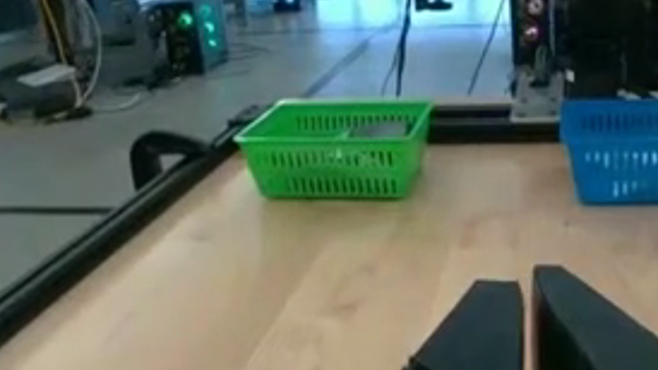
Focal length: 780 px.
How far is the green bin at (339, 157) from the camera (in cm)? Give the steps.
Real size: about 15.2 cm
Edge pixels: (241, 148), (423, 148)
Size in pixels = 423 - 241 = 182 px
Distance = focal length * real size / size in pixels = 780 * 15.2 / 182 = 65.1 cm
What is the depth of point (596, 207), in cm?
59.8
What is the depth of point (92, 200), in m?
2.66
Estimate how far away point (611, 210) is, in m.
0.59
